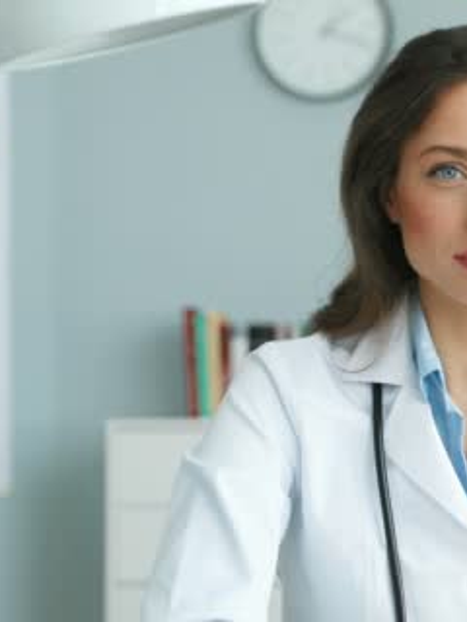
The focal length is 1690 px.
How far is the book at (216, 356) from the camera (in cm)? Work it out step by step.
Edge pixels: (214, 311), (216, 408)
Real span ~ 22.0 cm
Span in the image = sqrt((216 - 214)**2 + (408 - 311)**2) = 97 px
Distance = focal length * real span / span in the image = 1690 * 22.0 / 97 = 383.3 cm
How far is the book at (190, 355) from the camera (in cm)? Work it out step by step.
Edge pixels: (188, 306), (192, 417)
Real span ~ 25.1 cm
Span in the image = sqrt((192 - 188)**2 + (417 - 306)**2) = 111 px
Distance = focal length * real span / span in the image = 1690 * 25.1 / 111 = 382.2 cm
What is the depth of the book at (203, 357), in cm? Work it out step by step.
Edge pixels: (200, 311), (204, 415)
Real span ~ 23.6 cm
Span in the image = sqrt((204 - 200)**2 + (415 - 311)**2) = 104 px
Distance = focal length * real span / span in the image = 1690 * 23.6 / 104 = 383.5 cm
